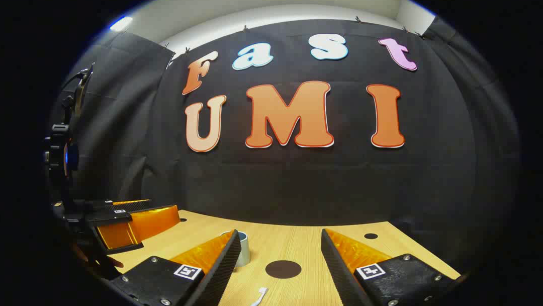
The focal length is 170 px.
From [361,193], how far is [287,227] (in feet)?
1.055

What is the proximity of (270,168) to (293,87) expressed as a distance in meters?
0.374

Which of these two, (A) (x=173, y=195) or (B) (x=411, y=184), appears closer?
(B) (x=411, y=184)

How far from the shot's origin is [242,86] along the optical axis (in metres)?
0.674

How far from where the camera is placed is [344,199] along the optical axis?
53.9 centimetres

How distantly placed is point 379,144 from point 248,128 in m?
0.507

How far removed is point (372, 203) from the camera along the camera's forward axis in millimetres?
505

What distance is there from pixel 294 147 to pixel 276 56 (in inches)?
18.81

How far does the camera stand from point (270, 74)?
63.4 cm

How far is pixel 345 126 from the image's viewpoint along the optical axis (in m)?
0.550

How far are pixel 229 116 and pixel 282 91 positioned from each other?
0.250 m

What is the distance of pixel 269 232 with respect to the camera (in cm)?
55.0

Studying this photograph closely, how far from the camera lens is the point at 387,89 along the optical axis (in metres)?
0.494

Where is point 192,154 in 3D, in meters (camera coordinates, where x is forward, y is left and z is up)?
(0.756, 0.391, 0.001)

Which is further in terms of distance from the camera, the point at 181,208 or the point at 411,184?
the point at 181,208

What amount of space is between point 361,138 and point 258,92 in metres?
0.444

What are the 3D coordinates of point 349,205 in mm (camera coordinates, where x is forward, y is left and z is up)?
(533, -289, -211)

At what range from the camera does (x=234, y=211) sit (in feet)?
2.224

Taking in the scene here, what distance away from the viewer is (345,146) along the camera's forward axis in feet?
1.803

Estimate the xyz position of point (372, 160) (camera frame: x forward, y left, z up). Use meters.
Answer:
(0.512, -0.359, -0.020)
